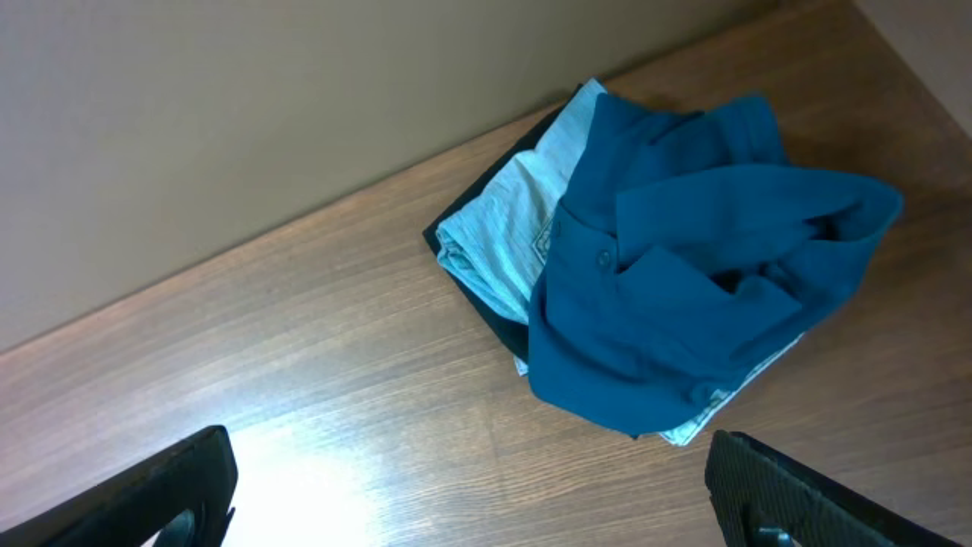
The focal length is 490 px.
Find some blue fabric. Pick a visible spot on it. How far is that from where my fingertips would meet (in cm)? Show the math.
Where the fingertips would meet: pixel (480, 453), depth ≈ 9.5 cm
Blue fabric: pixel (714, 240), depth ≈ 32.4 cm
Forward = object depth - fingertip depth = 32.4 - 9.5 = 22.9 cm
Right of the fingertips ≈ 15.4 cm
Down from the fingertips ≈ -5.6 cm
Total distance = √(forward² + right² + down²) = √(22.9² + 15.4² + (-5.6)²) = 28.2 cm
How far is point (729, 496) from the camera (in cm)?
8.8
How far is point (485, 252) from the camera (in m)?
0.444
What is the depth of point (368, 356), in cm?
52.7
